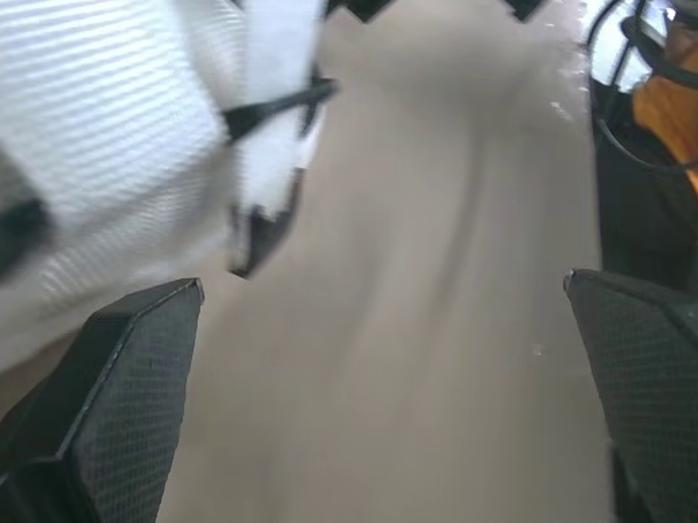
Estimate the camera's range to the spot at x=238, y=503.
a. 6.9cm b. 10.1cm
b

Say whether the spot at x=646, y=476 sits closer to the lens than the spot at x=519, y=210 does.
a. Yes b. No
a

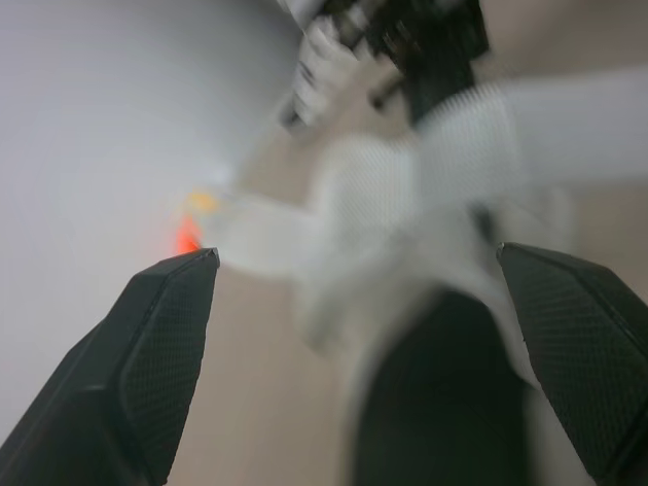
Estimate the camera's range to the spot at x=608, y=440.
a. 6.4cm b. 3.6cm c. 11.3cm
a

Say whether the spot at x=608, y=325 sits closer to the lens than the spot at x=380, y=47 does.
a. Yes b. No
a

